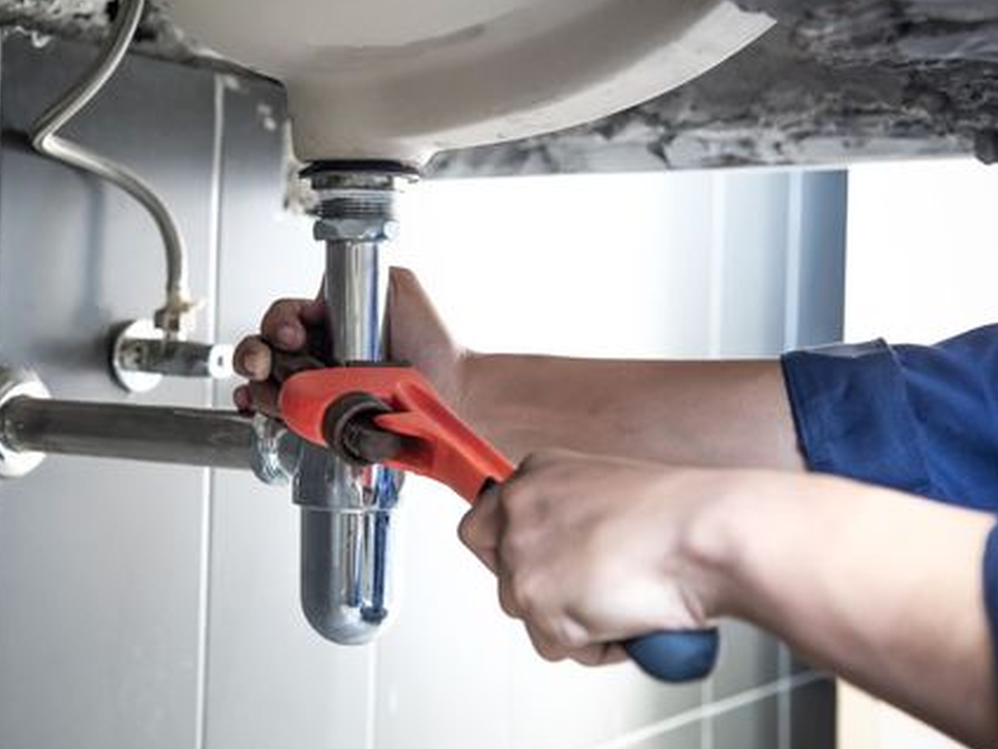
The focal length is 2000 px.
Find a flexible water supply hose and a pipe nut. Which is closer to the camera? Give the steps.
Flexible water supply hose: pixel (116, 170), depth ≈ 119.0 cm
Pipe nut: pixel (356, 229), depth ≈ 100.2 cm
Comparison: 100.2 < 119.0
Answer: pipe nut
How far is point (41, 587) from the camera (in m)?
1.20
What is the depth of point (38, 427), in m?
1.13
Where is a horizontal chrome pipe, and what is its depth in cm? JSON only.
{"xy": [111, 432], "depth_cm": 109.8}
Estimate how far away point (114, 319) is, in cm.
124.4
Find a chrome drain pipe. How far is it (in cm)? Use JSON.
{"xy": [323, 474], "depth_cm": 97.5}
